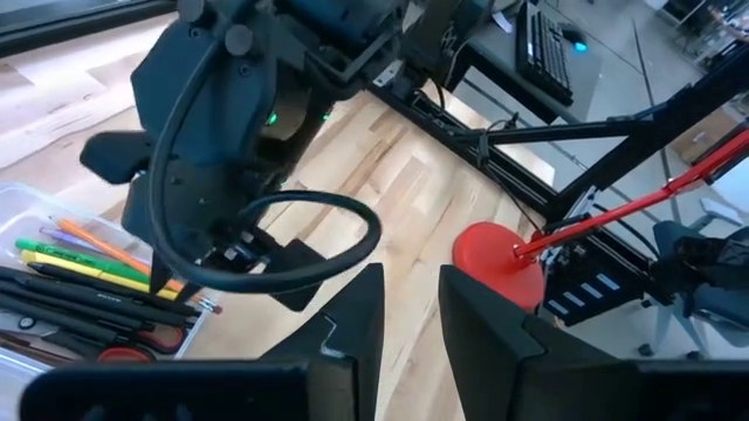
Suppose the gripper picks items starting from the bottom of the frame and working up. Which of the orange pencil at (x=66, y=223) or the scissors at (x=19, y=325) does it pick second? the orange pencil
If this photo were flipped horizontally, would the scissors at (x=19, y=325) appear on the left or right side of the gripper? right
